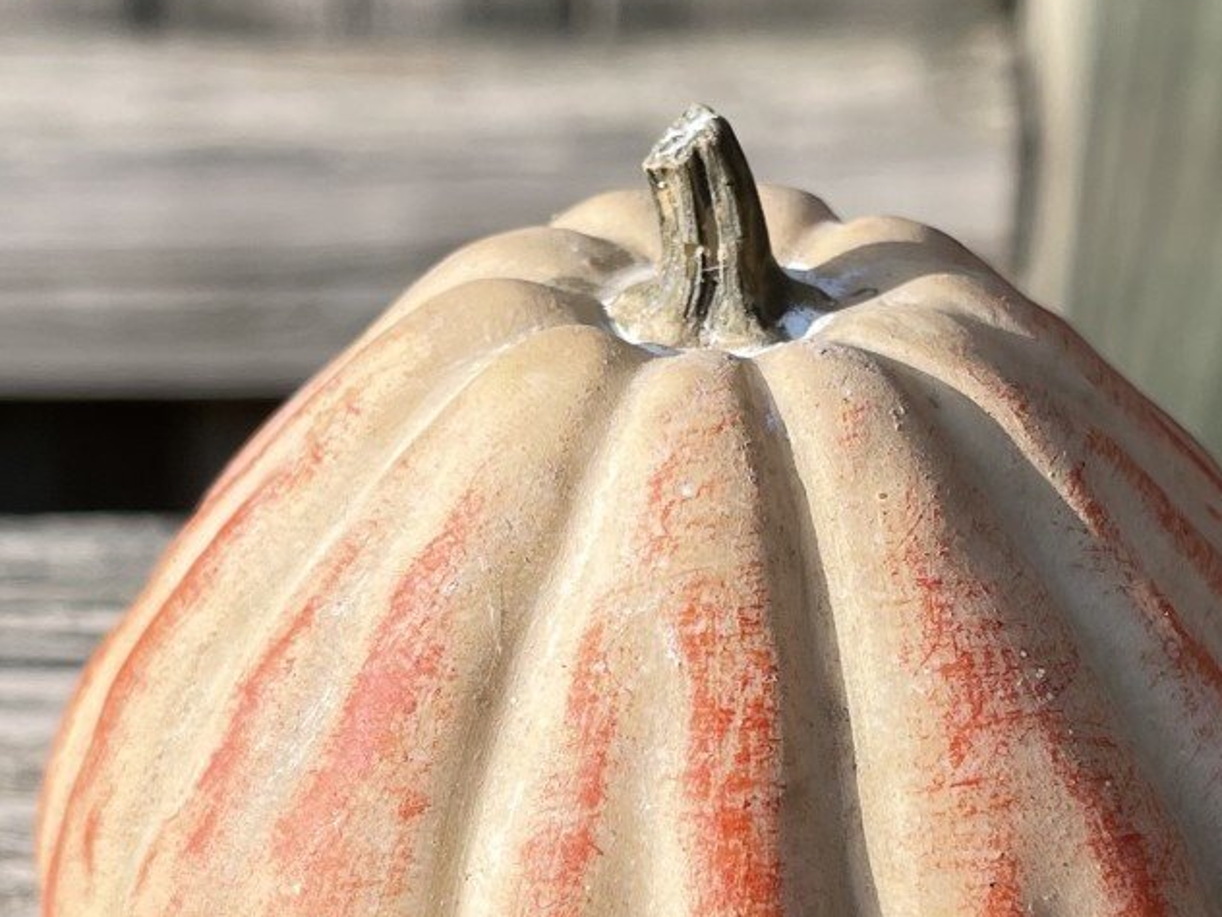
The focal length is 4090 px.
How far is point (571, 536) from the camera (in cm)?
27.0
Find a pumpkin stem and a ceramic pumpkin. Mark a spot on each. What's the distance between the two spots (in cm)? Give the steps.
Pumpkin stem: at (708, 248), depth ≈ 27.8 cm
Ceramic pumpkin: at (729, 838), depth ≈ 26.1 cm
Difference in the image plane ≈ 3.9 cm
Depth difference = 27.8 - 26.1 = 1.7 cm
Straight-line distance = √(difference in the image plane² + depth difference²) = √(3.9² + 1.7²) = 4.3 cm
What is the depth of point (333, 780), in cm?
26.9
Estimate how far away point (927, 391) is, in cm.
27.6
